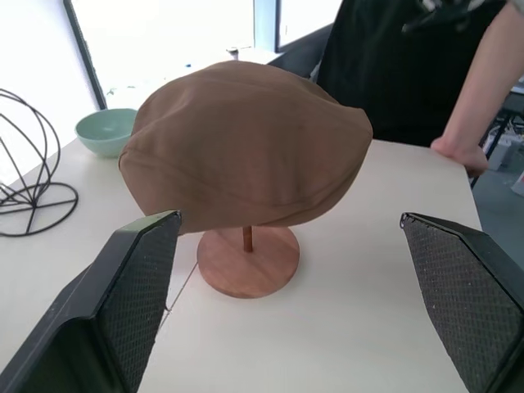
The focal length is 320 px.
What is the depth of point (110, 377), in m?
0.063
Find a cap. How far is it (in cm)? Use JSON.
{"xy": [246, 147], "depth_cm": 25.4}
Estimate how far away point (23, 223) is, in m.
0.494
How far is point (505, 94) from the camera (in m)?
0.597
